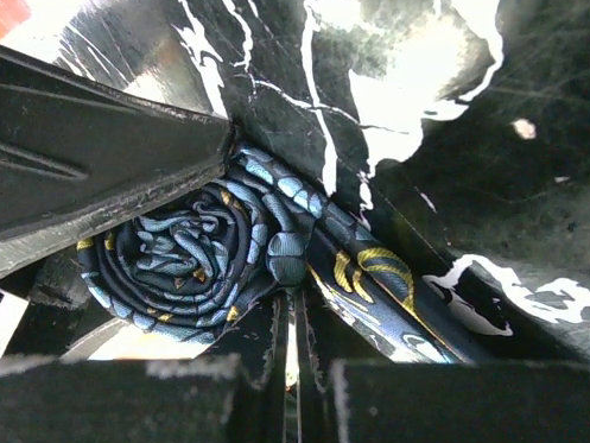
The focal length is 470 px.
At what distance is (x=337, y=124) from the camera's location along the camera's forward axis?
0.275ft

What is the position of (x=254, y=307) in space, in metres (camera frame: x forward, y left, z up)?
(0.109, 0.009, -0.020)

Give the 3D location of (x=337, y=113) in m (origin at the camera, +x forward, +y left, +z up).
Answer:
(0.081, -0.007, 0.019)

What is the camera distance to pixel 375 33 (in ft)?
0.197

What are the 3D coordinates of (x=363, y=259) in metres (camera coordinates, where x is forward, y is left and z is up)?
(0.108, -0.016, -0.009)

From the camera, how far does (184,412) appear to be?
3.7 cm

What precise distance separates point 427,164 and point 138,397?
5.7 cm

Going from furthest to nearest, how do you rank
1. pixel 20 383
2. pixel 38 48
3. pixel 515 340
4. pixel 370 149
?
pixel 38 48 → pixel 515 340 → pixel 370 149 → pixel 20 383

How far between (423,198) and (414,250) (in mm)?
22

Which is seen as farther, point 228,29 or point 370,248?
point 370,248

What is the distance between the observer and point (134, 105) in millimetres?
117

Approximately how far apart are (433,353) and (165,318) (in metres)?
0.070

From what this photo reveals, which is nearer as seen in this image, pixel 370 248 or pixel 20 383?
pixel 20 383

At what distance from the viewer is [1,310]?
0.159 metres

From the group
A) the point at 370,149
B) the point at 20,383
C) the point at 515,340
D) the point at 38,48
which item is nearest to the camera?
the point at 20,383

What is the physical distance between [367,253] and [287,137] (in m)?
0.032

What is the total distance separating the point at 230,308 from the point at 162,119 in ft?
0.167

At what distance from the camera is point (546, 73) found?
48 mm

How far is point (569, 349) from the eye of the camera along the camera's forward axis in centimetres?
9.0

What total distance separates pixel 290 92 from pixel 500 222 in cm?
4.3

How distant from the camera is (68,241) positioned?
0.111 meters

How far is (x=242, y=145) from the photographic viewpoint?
0.119 metres

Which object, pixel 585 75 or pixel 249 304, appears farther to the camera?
pixel 249 304
